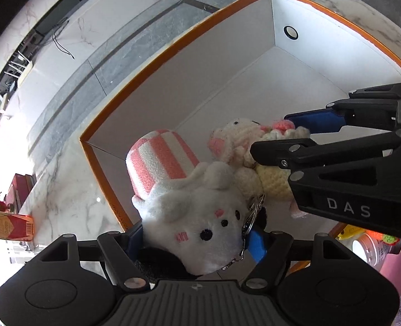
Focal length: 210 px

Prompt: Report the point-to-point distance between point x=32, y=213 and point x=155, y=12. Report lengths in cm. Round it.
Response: 137 cm.

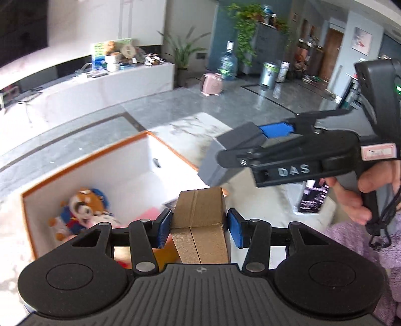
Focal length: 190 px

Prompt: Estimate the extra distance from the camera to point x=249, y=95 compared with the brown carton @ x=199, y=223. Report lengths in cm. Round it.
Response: 198 cm.

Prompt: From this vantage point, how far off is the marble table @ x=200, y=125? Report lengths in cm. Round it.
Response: 64 cm.

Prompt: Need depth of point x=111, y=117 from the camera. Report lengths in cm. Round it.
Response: 141 cm.

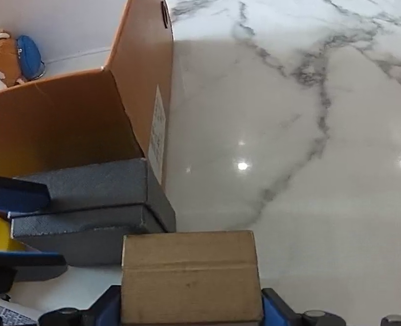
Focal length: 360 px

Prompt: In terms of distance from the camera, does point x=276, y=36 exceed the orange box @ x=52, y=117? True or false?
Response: True.

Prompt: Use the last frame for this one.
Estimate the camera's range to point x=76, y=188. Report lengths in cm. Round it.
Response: 17 cm.

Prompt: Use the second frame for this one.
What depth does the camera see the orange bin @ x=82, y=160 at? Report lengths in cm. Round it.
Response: 29 cm.

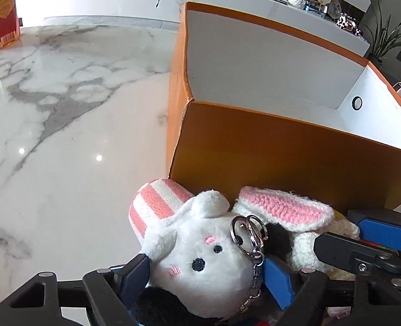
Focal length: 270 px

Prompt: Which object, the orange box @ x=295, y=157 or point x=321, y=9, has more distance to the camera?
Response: Point x=321, y=9.

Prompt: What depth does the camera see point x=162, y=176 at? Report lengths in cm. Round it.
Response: 27 cm.

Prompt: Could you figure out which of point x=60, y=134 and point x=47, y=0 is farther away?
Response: Point x=47, y=0.

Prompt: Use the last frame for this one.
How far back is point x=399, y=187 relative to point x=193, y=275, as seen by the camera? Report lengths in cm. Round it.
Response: 11 cm.

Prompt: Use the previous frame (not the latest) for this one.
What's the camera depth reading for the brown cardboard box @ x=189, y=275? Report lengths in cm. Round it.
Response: 14 cm.

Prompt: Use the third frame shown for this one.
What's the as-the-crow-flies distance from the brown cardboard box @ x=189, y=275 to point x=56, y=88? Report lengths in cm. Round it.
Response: 10 cm.

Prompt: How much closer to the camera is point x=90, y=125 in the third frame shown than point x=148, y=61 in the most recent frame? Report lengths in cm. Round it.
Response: 22 cm.

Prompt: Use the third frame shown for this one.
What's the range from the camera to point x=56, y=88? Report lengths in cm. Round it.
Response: 16 cm.

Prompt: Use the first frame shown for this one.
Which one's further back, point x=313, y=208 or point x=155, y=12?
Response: Point x=155, y=12.

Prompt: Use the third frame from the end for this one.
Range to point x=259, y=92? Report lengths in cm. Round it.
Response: 227 cm.

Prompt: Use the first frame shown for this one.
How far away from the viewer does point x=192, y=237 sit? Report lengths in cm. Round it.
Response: 11 cm.

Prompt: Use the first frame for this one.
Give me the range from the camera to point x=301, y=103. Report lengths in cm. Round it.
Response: 25 cm.

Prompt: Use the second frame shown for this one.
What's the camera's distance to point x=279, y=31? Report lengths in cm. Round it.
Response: 229 cm.

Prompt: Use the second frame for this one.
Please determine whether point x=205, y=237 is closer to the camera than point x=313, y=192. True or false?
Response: True.

